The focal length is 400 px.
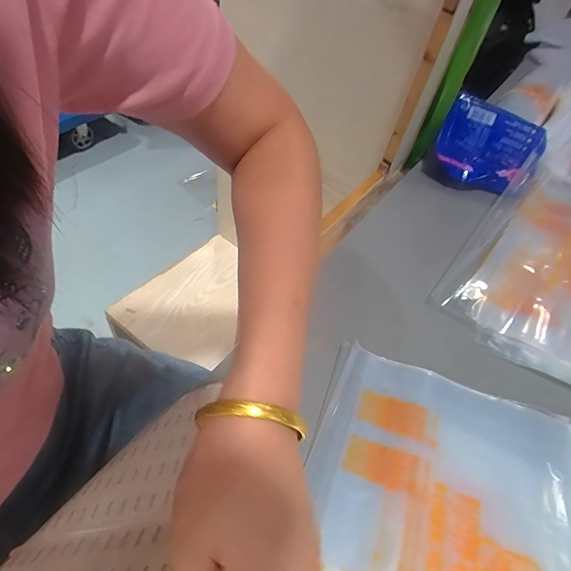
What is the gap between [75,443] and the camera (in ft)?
1.117

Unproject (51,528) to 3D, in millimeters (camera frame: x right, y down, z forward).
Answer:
(-145, 151, 246)

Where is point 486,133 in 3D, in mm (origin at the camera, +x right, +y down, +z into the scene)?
(255, -194, 504)

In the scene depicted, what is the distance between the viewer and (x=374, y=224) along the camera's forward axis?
610mm

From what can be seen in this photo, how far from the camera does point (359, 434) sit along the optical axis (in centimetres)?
30.5

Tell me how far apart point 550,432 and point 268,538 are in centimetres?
25.7

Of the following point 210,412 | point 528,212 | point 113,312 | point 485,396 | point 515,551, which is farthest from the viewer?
point 113,312

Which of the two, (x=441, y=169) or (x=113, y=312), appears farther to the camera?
(x=113, y=312)

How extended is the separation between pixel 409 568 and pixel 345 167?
54.0 cm

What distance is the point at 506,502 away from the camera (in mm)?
279

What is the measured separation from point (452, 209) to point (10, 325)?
19.41 inches

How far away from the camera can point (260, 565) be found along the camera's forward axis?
0.514ft

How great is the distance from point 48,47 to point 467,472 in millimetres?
365

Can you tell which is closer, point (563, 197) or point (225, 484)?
point (225, 484)

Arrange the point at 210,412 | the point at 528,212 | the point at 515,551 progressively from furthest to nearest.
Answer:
the point at 528,212 > the point at 515,551 > the point at 210,412

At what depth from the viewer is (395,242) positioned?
603 millimetres

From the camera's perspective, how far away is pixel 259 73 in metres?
0.283

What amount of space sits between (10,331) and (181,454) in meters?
0.126

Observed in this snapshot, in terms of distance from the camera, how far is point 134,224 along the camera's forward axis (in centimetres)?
156.5

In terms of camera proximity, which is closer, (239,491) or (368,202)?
(239,491)

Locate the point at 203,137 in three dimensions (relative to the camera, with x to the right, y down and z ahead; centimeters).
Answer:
(-6.0, -10.9, 29.2)

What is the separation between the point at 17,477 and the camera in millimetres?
286

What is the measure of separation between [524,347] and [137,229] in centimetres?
146.3
